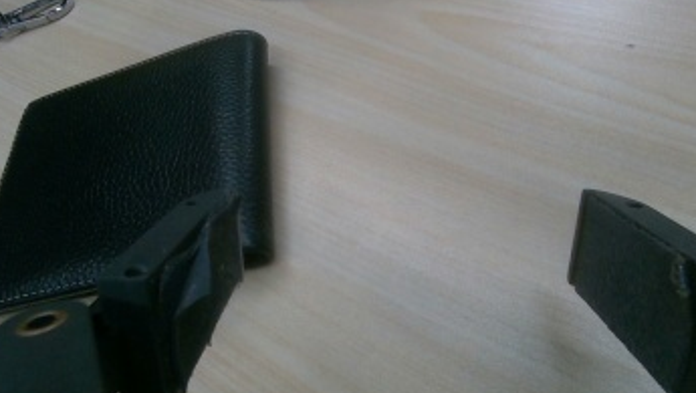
the black leather wallet at pixel (126, 166) camera depth: 16 centimetres
deeper object, the spot at pixel (47, 103) vs the spot at pixel (63, 238): the spot at pixel (47, 103)
the spot at pixel (47, 103) ↔ the spot at pixel (138, 85) distance: 5 centimetres
distance camera to the spot at pixel (630, 293): 8 centimetres
estimated depth of the spot at pixel (120, 91): 18 centimetres
camera-nearest of the spot at pixel (430, 148) and the spot at pixel (138, 85): the spot at pixel (430, 148)
the spot at pixel (672, 39) distance to camera: 15 centimetres
distance from the spot at pixel (120, 91) to the black leather wallet at pixel (126, 166): 4 centimetres
